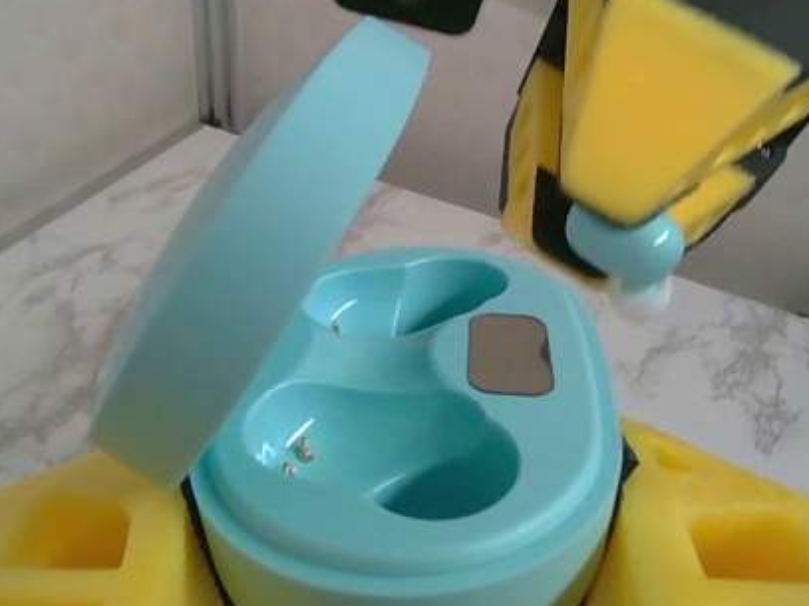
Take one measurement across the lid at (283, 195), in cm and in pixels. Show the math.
Actual size ≈ 4.4 cm
Edge pixels: (117, 456), (389, 29)
Size in pixels = √((389 − 117)² + (456 − 29)²) = 506 px
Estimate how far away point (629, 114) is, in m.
0.131
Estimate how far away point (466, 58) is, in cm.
77.4
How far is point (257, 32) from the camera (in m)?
0.869
